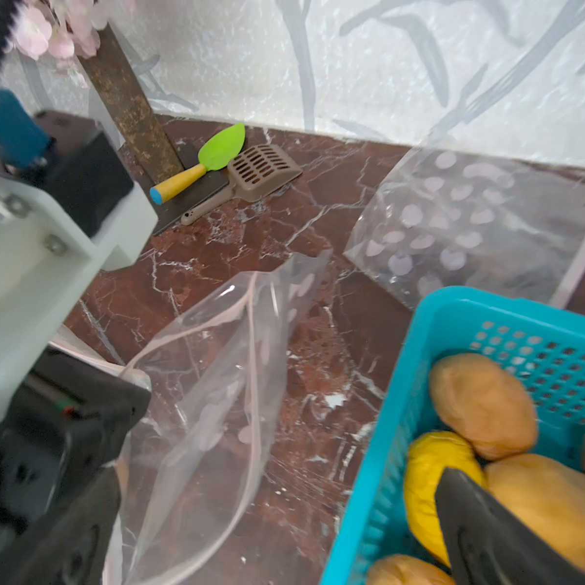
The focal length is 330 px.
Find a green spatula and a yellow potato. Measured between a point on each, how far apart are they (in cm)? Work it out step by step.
Green spatula: pixel (225, 145), depth ≈ 55.7 cm
Yellow potato: pixel (482, 400), depth ≈ 25.3 cm
Offset across the image ≈ 39.7 cm
Depth offset = 55.7 - 25.3 = 30.4 cm
Straight-line distance = sqrt(offset across the image^2 + depth offset^2) = sqrt(39.7^2 + 30.4^2) = 50.0 cm
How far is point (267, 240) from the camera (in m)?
0.454
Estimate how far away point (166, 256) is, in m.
0.477
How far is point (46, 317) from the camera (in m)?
0.106
